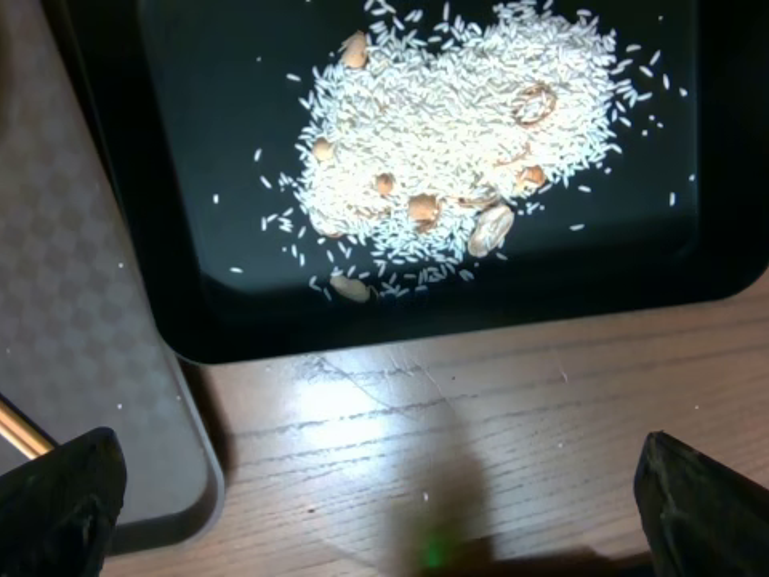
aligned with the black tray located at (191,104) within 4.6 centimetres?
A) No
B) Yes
A
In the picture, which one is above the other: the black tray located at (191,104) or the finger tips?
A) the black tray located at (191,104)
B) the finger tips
A
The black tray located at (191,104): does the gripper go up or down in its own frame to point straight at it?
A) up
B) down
A
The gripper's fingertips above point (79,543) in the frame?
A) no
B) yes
B
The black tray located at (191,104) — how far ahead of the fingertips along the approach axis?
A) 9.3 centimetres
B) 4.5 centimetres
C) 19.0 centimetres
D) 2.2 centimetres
C
